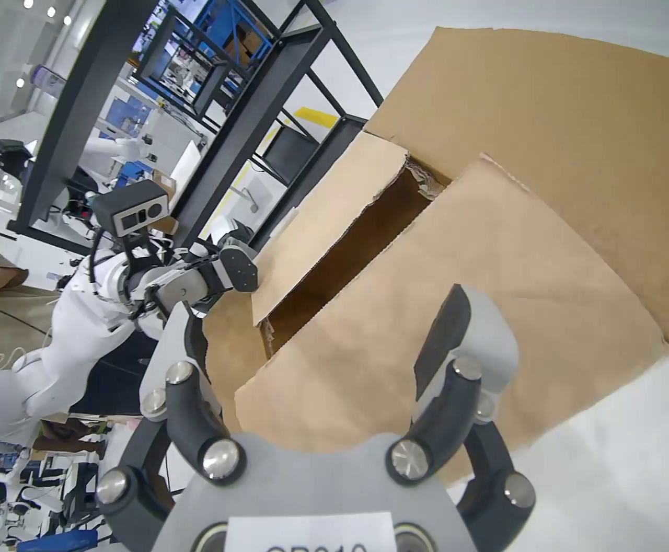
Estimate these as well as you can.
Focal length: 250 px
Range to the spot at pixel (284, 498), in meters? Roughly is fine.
0.05 m.

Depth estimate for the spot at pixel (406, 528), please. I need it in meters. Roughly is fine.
0.05 m.

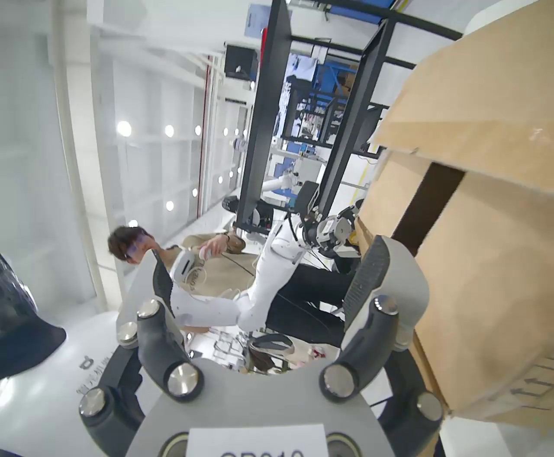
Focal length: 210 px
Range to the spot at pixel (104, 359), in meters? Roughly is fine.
0.31 m.

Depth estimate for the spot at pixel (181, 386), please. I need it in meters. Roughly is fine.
0.05 m.

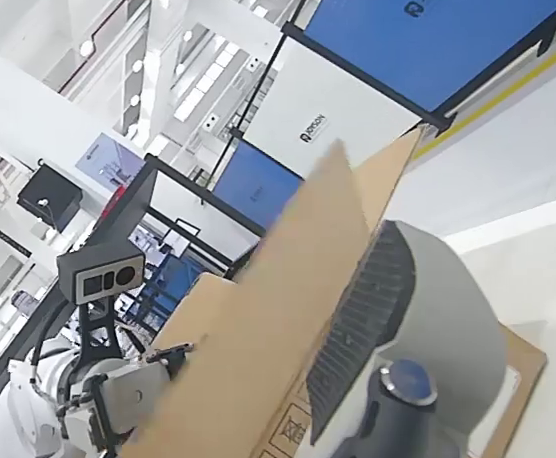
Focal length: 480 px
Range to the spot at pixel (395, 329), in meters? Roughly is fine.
0.09 m.

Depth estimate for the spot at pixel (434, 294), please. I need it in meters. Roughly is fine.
0.09 m.

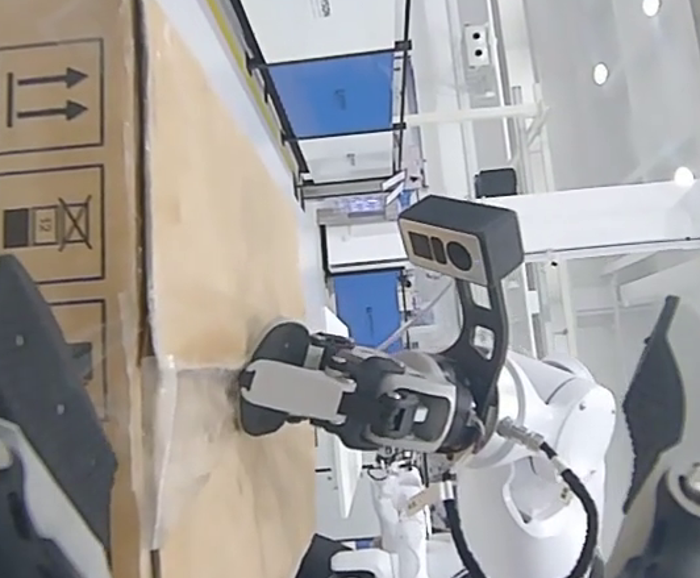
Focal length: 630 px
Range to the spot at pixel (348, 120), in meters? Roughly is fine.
4.81 m.

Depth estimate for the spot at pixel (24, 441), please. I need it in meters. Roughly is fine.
0.08 m.

